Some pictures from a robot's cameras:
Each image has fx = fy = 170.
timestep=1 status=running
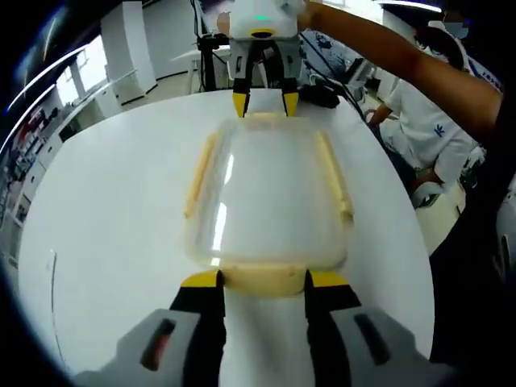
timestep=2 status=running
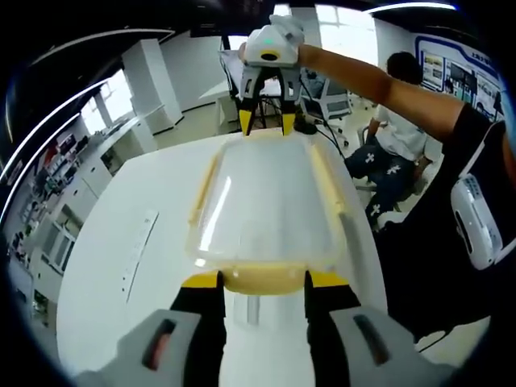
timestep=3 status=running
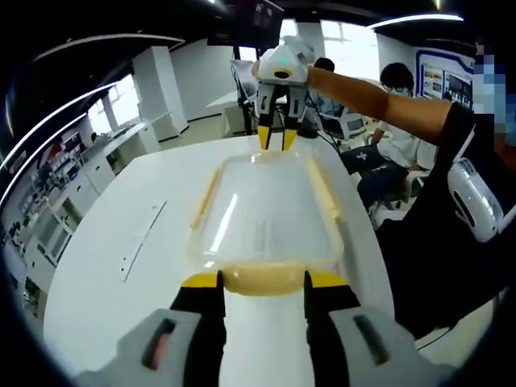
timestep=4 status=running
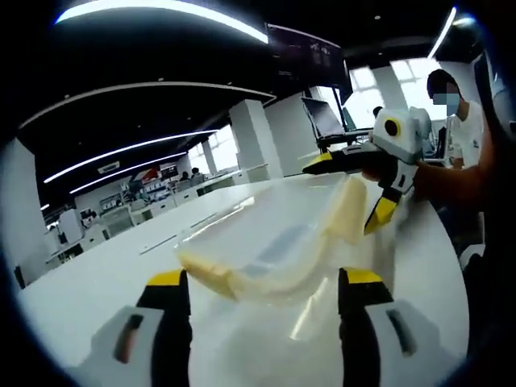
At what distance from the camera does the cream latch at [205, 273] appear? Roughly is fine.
4 in
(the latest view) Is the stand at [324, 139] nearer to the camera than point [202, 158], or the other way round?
the stand at [324, 139]
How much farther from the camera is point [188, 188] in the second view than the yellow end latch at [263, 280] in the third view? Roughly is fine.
16 in
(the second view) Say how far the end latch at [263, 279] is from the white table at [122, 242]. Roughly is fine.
21 in
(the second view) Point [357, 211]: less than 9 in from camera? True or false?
false
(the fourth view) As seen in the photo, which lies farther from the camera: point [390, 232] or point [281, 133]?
point [281, 133]
